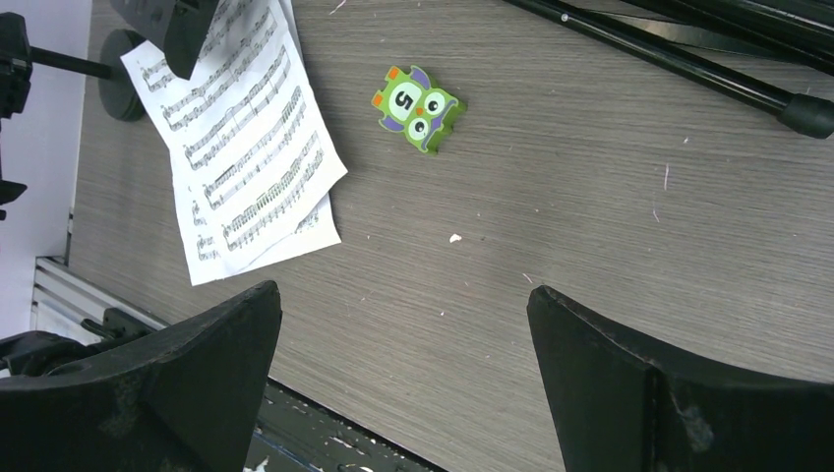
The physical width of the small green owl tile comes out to 1.8 in.
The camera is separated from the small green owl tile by 13.1 in.
